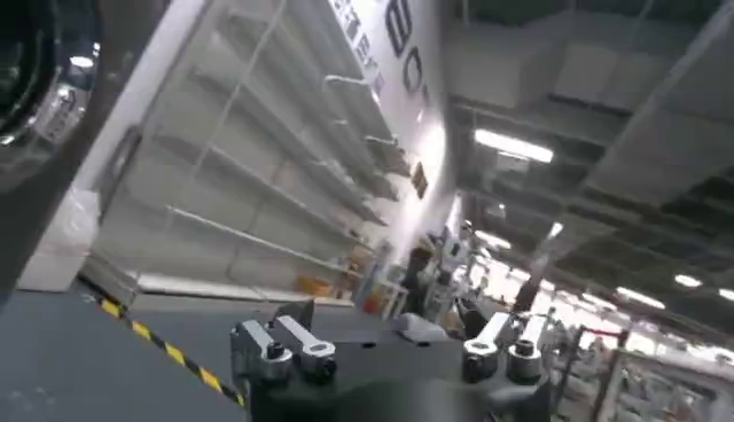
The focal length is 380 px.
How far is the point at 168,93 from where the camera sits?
162.1 centimetres

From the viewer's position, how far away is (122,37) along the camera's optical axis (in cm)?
68.1

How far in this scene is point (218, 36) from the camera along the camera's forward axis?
5.590ft

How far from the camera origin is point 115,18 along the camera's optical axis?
0.66m

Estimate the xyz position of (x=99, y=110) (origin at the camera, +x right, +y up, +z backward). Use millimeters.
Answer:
(-507, 198, -692)

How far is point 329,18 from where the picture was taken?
1.98 meters

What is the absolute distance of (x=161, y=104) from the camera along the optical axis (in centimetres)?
160.8

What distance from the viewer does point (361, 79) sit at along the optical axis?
250.9 cm

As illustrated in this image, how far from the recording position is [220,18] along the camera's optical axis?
1.68m

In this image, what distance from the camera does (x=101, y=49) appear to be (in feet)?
2.10
